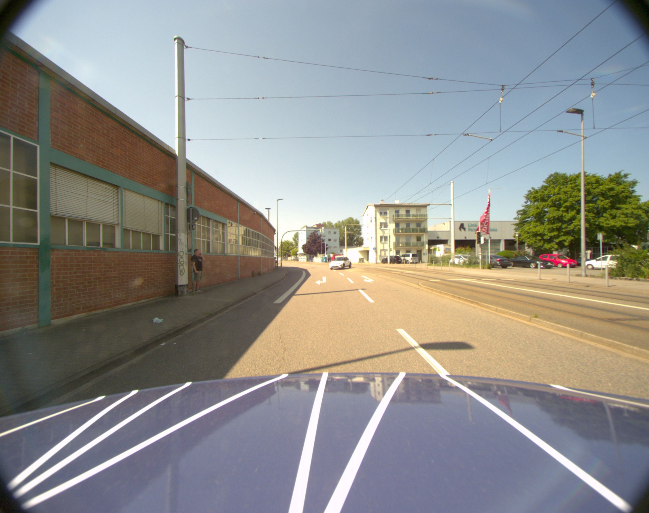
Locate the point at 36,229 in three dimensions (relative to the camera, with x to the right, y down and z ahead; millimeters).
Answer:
(-5642, -583, 4450)

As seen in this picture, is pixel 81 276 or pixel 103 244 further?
pixel 103 244

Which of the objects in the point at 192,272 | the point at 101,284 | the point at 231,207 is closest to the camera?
the point at 101,284

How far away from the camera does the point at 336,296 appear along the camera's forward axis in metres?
9.55

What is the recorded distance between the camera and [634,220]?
24246 mm

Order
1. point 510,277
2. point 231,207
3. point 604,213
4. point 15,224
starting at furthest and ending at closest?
point 604,213
point 510,277
point 231,207
point 15,224

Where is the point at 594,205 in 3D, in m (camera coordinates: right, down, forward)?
(30.66, -6.06, 26.01)

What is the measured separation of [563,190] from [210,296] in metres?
39.7

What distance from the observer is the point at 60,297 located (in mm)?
4831

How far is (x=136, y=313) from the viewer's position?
20.8ft

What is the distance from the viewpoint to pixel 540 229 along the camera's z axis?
96.3ft

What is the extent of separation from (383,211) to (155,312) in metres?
44.5

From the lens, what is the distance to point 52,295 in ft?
15.4

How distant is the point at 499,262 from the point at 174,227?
28.2m

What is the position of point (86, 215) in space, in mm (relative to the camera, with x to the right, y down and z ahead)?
(-5701, -1036, 5423)

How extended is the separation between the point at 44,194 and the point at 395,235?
4641 centimetres

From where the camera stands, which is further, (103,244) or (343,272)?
(343,272)

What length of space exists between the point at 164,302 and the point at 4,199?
4.40m

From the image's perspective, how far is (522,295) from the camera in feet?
27.4

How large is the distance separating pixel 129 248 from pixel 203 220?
13.8 feet

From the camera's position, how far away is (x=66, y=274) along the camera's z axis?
4.96 m

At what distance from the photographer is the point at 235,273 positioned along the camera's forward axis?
13891 millimetres

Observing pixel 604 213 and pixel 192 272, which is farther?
pixel 604 213
